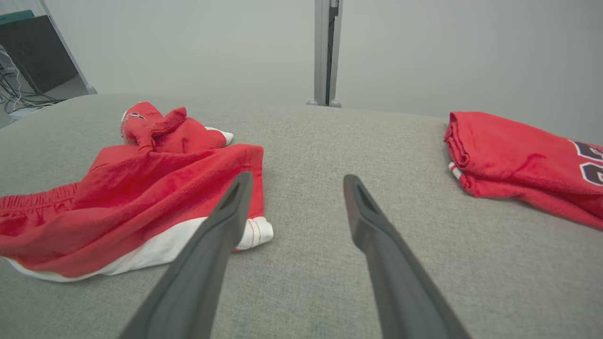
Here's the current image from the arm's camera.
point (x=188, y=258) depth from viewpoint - 65 millimeters
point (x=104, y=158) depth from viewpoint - 207 millimeters
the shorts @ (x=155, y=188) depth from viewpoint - 192 millimeters
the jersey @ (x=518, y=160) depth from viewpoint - 235 millimeters
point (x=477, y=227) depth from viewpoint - 207 millimeters
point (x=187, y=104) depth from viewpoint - 442 millimeters
